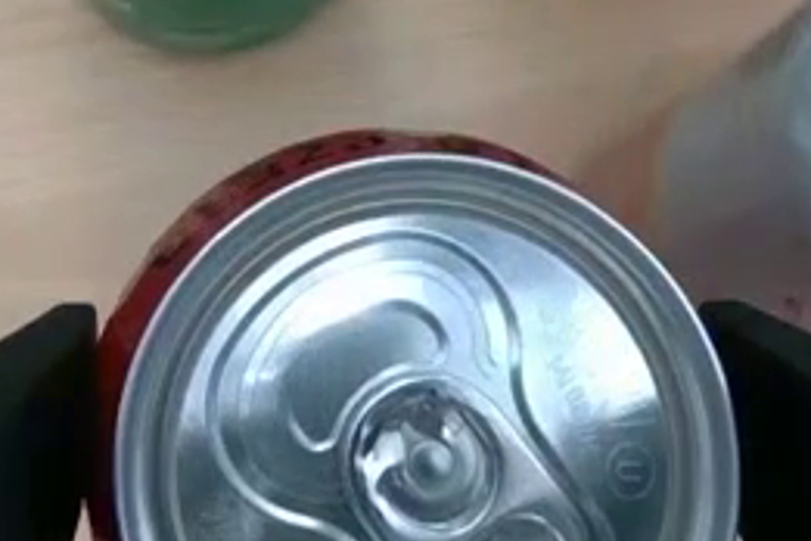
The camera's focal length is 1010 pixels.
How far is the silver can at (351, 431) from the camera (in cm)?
8.5
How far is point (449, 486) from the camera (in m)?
0.084
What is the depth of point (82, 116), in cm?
22.3
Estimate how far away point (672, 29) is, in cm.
23.0
